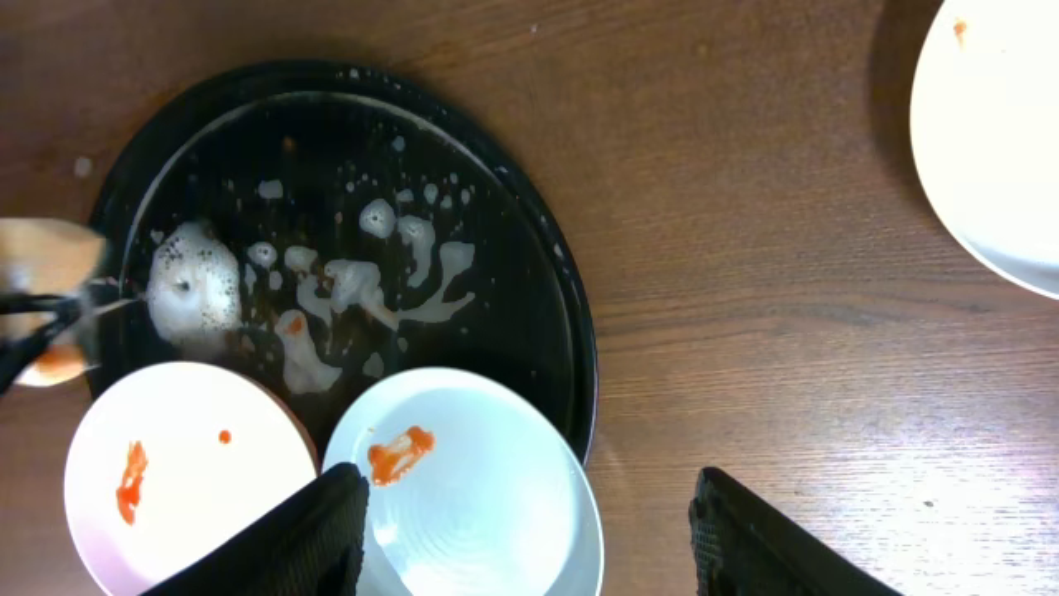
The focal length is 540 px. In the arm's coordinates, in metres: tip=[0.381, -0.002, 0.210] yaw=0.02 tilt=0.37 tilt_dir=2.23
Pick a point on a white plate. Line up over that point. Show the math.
White plate: pixel (215, 482)
Where the gripper would land: (614, 307)
Offset right in the picture ≈ -0.279 m
Offset up in the picture ≈ -0.136 m
Picture right, in the arm's axes = (cos(yaw), sin(yaw)) = (cos(0.02), sin(0.02)) = (1.000, 0.020)
Picture up, in the arm's axes = (-sin(yaw), cos(yaw)) = (-0.020, 1.000)
Move = offset right × picture right + offset up × picture up = -0.279 × (1.000, 0.020) + (-0.136) × (-0.020, 1.000) = (-0.276, -0.142) m
Goal = tip + move = (0.381, -0.002) + (-0.276, -0.142) = (0.105, -0.144) m
Distance to move = √((-0.276)² + (-0.142)²) = 0.310 m
Lined up before moving (within 0.02 m)? 0.310 ≥ 0.02, so no
